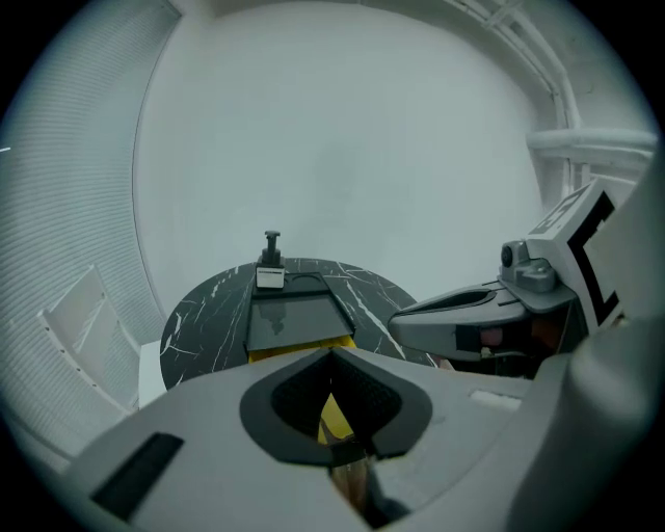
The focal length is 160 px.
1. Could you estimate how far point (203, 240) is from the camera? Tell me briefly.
About 75.8 centimeters.
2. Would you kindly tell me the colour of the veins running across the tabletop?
White.
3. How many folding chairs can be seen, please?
There is one folding chair in view.
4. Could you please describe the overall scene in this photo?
A wide-angle view shows a round, dark table with a marble-like pattern standing in front of a plain pale wall. On the table are a dark tray-like item and a small container with a dark pump-like top. Grey gripper parts fill the foreground, with another gripper-like device on the right and a white folding chair on the left.
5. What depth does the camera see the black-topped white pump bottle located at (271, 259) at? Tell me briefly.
Maybe 36.4 centimeters.
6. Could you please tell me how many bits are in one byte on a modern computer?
Eight bits.
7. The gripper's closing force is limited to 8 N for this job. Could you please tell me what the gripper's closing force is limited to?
The closing force is limited to 8 N.
